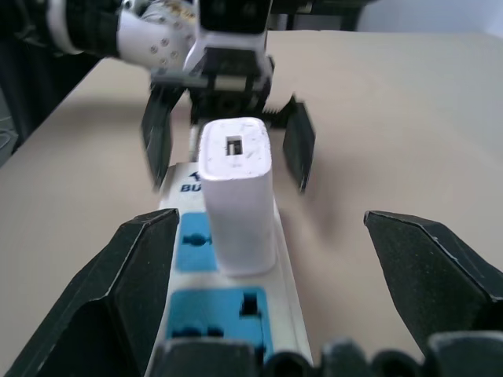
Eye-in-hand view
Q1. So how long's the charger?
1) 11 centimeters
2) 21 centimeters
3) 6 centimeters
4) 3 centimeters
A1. 3)

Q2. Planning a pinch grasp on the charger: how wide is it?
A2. 2 centimeters

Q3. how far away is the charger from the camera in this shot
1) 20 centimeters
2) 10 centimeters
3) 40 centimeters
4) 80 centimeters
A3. 2)

